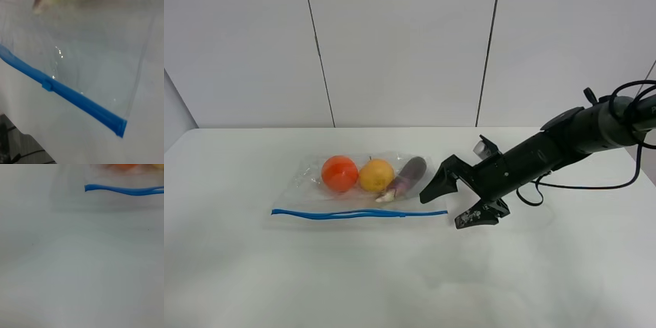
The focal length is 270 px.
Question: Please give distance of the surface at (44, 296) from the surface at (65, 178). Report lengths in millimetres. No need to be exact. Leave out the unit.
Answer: 193

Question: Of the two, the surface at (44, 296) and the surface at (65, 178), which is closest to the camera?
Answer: surface at (44, 296)

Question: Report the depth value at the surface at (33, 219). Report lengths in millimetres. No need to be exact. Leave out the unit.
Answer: 414

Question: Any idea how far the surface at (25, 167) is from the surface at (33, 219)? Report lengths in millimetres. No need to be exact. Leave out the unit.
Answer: 93

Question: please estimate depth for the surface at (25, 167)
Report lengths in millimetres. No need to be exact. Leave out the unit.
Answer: 441

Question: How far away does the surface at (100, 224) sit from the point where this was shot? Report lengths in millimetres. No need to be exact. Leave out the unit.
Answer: 423

